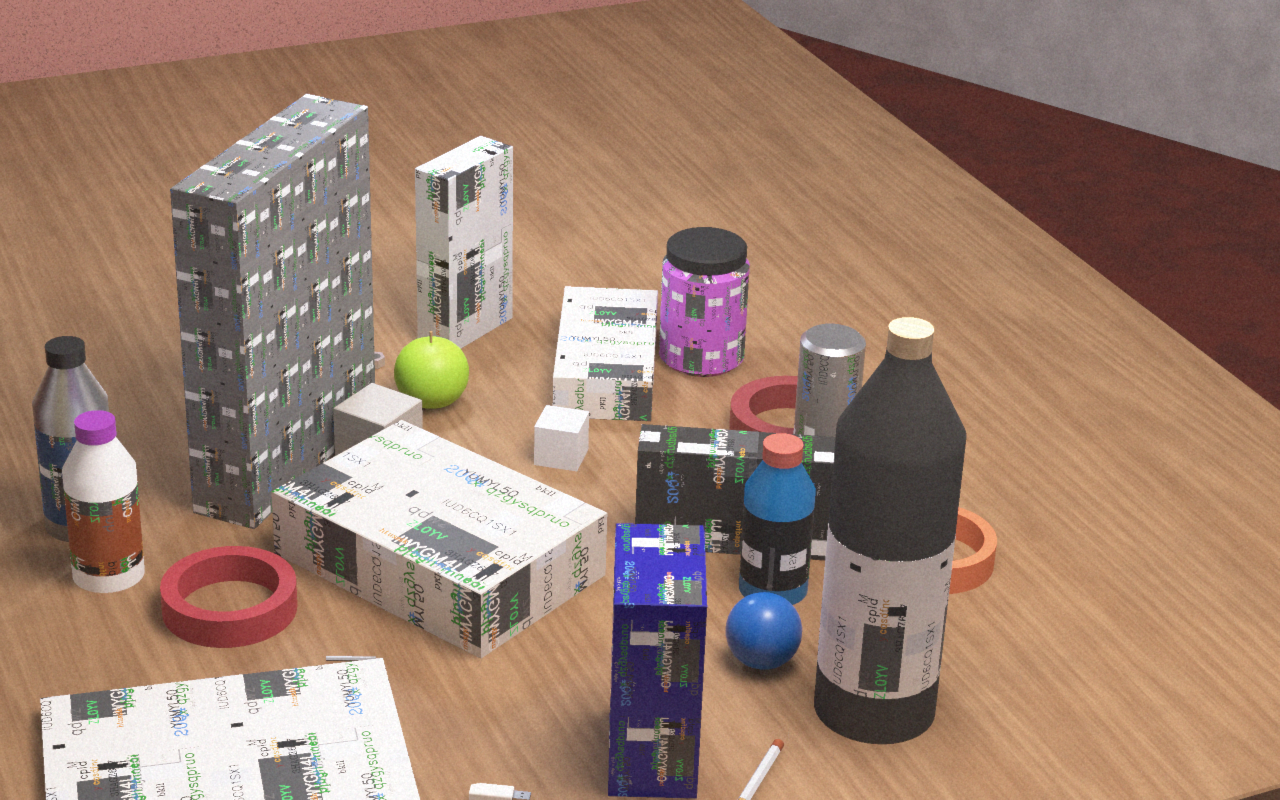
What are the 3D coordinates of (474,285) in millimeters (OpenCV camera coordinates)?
(-149, -103, 2207)

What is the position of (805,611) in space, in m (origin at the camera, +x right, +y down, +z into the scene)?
(0.127, 0.162, 1.874)

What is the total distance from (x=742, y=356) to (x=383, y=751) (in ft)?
2.119

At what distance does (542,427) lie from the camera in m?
2.030

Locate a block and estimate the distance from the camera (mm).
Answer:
[561, 438], 2030 mm

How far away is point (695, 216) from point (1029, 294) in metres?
0.354

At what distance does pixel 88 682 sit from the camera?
1.767 metres

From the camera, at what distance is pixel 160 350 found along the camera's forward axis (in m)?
2.201

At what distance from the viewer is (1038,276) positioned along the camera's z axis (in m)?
2.386

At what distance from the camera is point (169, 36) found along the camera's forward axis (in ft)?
9.124

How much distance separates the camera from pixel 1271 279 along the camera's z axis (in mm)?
3831

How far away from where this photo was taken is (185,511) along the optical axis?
197.0cm

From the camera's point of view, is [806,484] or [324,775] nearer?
[324,775]

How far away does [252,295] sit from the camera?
6.105ft

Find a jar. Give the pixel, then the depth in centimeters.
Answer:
[704,301], 214.6 centimeters

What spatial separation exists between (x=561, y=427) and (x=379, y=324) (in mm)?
301

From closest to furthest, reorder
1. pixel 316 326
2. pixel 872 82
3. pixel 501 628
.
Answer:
pixel 501 628
pixel 316 326
pixel 872 82

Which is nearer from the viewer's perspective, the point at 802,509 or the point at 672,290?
the point at 802,509

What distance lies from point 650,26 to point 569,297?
799 mm
